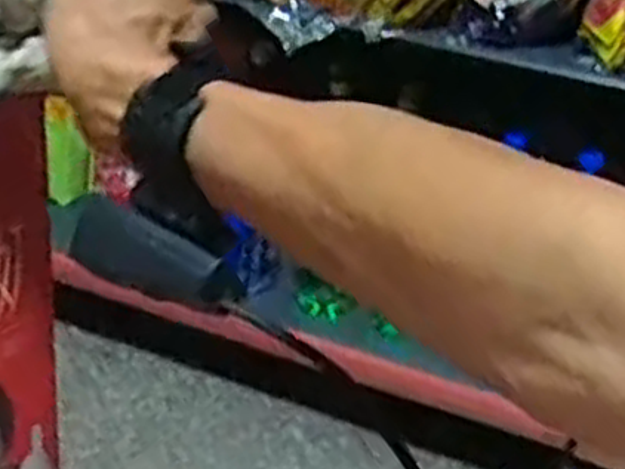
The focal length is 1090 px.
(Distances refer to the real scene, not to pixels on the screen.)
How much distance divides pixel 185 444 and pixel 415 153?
1.220 m

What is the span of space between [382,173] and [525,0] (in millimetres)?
1022

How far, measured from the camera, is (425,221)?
0.321 m

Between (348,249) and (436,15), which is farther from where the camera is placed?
(436,15)

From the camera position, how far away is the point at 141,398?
1578mm

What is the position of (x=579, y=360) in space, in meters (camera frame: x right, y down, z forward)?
(0.071, 0.033, 0.288)

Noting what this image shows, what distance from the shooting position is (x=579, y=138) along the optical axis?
135.5 centimetres

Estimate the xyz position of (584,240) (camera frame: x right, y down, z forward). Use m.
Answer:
(0.072, 0.002, 0.285)

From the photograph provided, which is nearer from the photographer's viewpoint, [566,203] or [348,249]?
[566,203]

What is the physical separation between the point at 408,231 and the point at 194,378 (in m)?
1.331

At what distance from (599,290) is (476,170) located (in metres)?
0.056

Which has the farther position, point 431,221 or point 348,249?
point 348,249

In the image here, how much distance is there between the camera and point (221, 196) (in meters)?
0.415

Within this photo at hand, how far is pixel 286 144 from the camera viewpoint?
0.381 metres

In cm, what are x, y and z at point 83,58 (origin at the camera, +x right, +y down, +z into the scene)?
(-9.7, -7.5, 46.4)

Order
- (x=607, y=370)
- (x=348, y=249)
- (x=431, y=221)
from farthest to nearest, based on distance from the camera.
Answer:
1. (x=348, y=249)
2. (x=431, y=221)
3. (x=607, y=370)

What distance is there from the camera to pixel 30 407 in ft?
2.138

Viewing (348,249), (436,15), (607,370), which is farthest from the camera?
(436,15)

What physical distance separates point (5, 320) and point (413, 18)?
2.885 ft

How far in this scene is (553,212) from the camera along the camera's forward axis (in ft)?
0.966

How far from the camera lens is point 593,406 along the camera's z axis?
0.288m

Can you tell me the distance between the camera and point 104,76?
458 millimetres

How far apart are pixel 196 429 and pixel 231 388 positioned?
9.8cm
